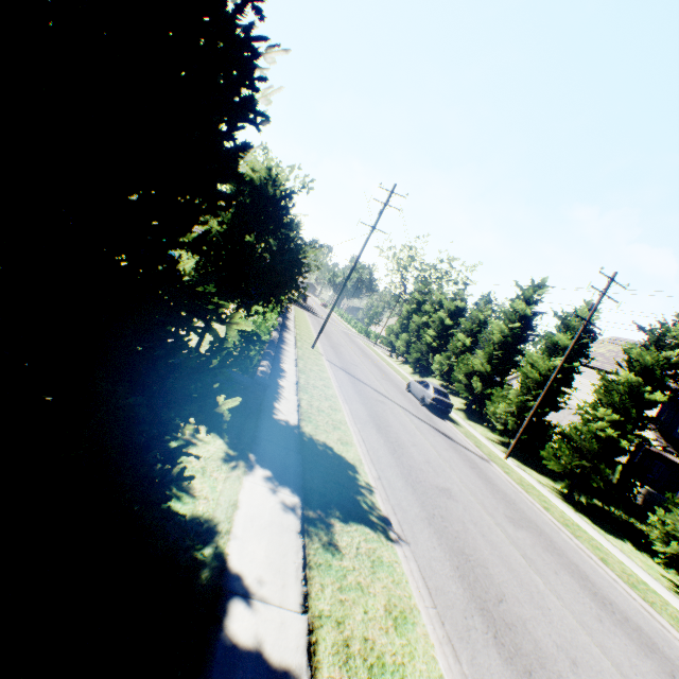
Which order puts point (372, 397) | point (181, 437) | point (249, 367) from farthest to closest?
point (372, 397) > point (249, 367) > point (181, 437)

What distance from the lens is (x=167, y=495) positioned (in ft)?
10.9

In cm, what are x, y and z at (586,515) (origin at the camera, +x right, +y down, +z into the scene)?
(1198, 853, 1648)

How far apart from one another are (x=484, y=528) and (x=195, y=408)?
30.7 ft

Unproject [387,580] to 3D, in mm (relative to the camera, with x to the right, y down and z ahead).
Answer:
(780, 3899, 5484)

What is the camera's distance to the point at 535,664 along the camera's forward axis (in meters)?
5.48

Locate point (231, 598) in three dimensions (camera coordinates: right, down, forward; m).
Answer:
(-1.25, 3.02, 3.96)

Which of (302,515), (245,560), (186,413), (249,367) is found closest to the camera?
(186,413)

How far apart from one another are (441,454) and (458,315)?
88.0 ft

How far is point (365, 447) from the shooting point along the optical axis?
35.9 feet

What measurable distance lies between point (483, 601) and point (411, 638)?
258 cm

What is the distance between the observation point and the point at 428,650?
181 inches

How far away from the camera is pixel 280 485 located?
6531 millimetres

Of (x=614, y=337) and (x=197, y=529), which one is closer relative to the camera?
(x=197, y=529)

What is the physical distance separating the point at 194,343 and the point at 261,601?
9829 mm

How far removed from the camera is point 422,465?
1195 cm

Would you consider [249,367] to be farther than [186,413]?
Yes

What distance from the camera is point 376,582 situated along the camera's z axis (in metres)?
5.31

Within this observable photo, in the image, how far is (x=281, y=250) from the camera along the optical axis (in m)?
9.76

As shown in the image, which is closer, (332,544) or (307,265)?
(332,544)

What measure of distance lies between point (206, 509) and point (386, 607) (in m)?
3.03

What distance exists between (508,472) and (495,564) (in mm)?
10240

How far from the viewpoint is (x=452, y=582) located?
645 cm
